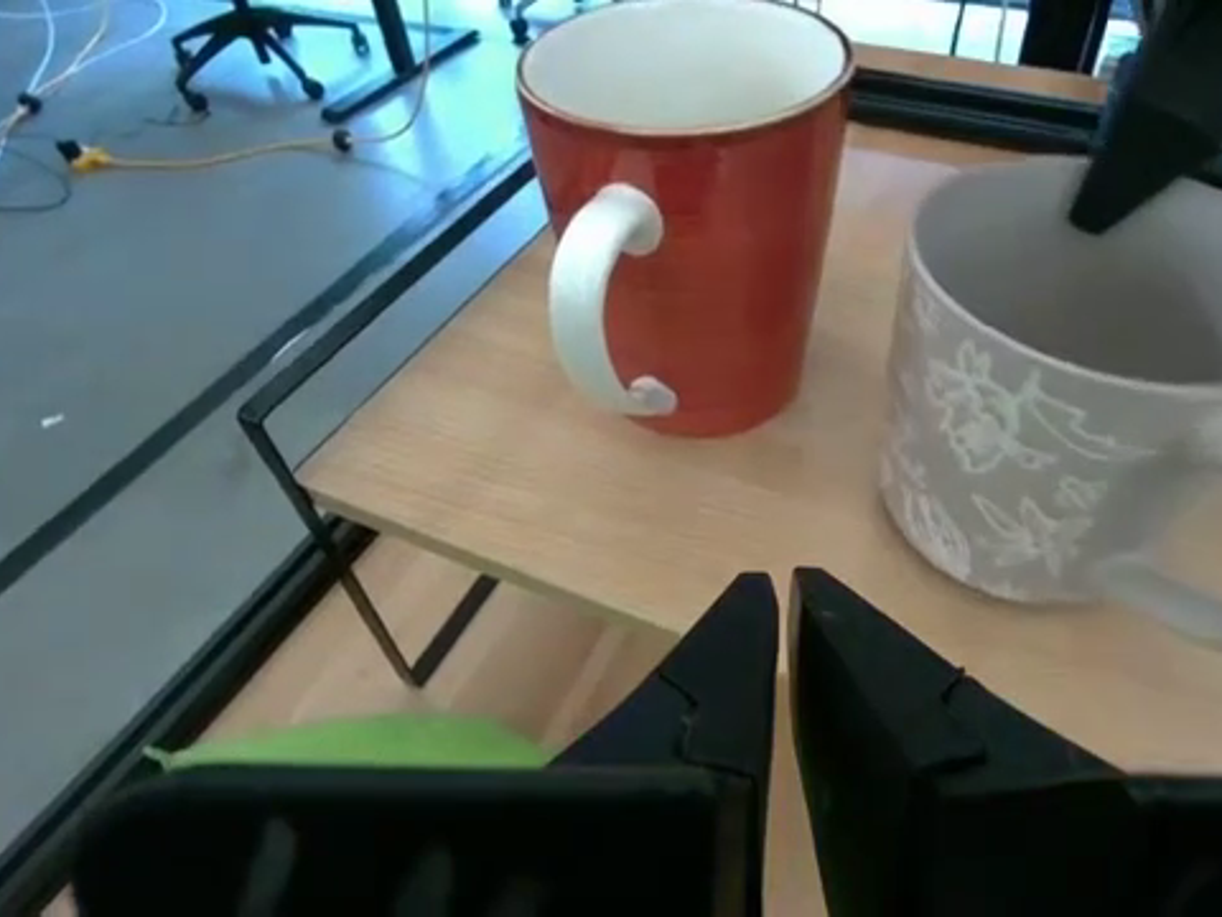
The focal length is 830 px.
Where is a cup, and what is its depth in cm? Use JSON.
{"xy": [1014, 444], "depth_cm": 19.9}
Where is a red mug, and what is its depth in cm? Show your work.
Pixel: (681, 90)
Edge pixels: (551, 217), (828, 217)
Apparent size = 828 - 551 = 277 px
Physical size ≈ 8.2 cm
Distance = focal length · physical size / apparent size = 830 · 8.2 / 277 = 24.6 cm
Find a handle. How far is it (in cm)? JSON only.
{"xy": [617, 227], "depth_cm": 20.4}
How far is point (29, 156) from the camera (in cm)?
273.9
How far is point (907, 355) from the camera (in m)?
0.219
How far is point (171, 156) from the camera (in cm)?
269.2
